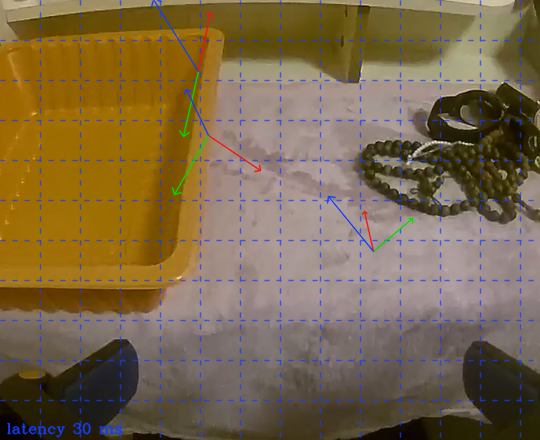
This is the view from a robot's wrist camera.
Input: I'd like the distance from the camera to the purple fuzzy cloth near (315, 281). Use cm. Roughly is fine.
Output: roughly 31 cm
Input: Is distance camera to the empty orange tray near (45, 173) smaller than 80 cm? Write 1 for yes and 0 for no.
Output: 1
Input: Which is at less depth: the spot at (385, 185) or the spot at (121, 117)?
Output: the spot at (385, 185)
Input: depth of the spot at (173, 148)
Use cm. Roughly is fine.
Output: roughly 39 cm
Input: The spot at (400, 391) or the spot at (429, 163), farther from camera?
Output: the spot at (429, 163)
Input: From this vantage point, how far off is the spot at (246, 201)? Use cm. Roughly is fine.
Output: roughly 35 cm
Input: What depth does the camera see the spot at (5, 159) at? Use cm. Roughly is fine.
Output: roughly 38 cm
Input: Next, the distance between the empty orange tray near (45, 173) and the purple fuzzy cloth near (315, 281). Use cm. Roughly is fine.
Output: roughly 23 cm
